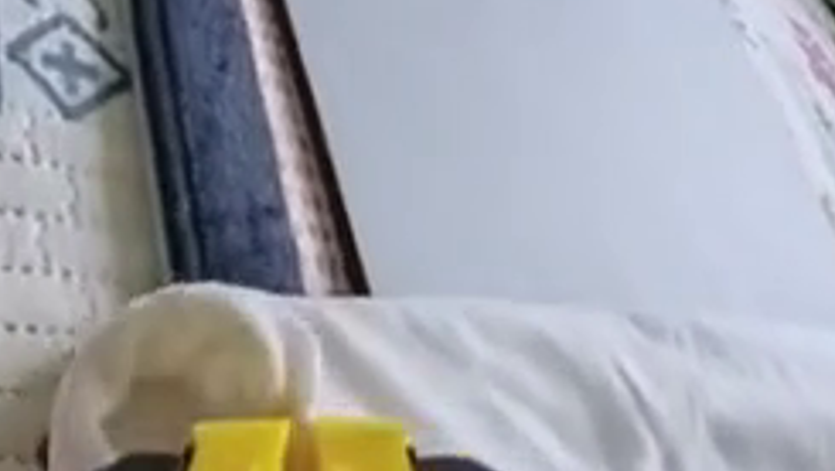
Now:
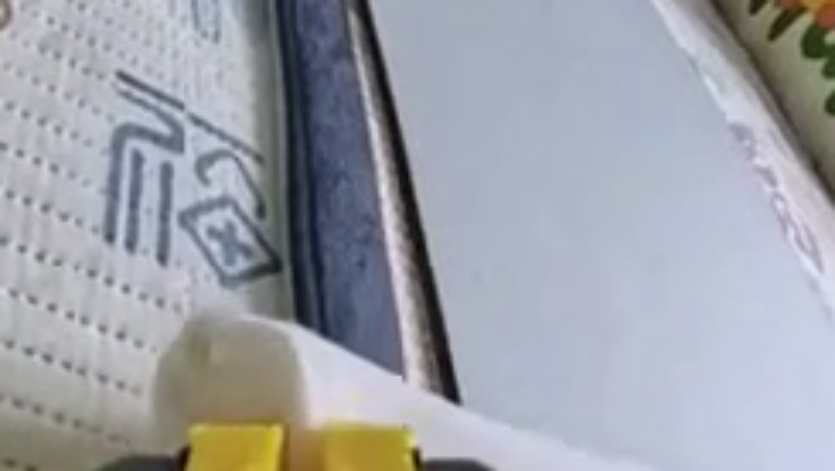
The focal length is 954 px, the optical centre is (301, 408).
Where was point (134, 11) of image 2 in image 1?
out of view
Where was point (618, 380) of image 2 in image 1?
[519, 144]
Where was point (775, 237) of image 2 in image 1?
out of view
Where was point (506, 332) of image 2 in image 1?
[393, 117]
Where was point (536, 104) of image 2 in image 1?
out of view
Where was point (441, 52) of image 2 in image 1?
out of view
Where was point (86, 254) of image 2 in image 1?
out of view
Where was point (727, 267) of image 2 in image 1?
out of view
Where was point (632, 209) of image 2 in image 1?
out of view
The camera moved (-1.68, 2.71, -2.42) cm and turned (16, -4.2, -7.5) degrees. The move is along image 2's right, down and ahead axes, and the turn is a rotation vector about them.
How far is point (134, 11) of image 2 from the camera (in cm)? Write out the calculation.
In image 1: out of view, so can't triangulate
Depth ~ 36.4 cm
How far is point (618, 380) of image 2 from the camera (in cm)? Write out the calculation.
In image 1: (519, 144)
Lens distortion: too large to triangulate
Depth ~ 43.3 cm
